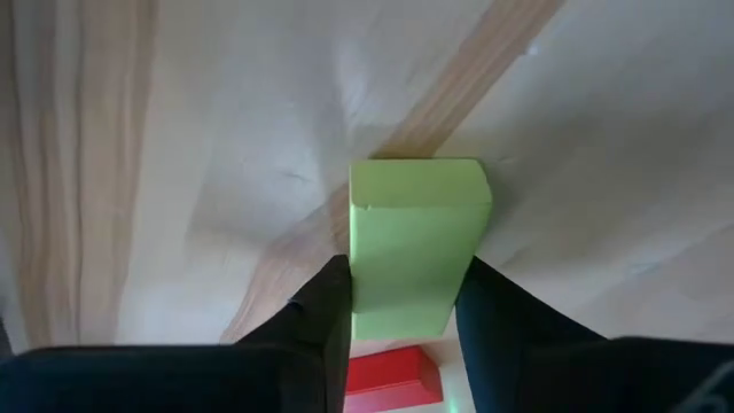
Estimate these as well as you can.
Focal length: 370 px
(1) With one ping from a sonar on the camera, would it pick up the echo off the red block at pixel x=393, y=378 after the one off the yellow-green block at pixel x=419, y=199?
Solution: Yes.
(2) Of the red block at pixel x=393, y=378 and the yellow-green block at pixel x=419, y=199, is the yellow-green block at pixel x=419, y=199 the one that isn't nearer the camera?
Solution: No.
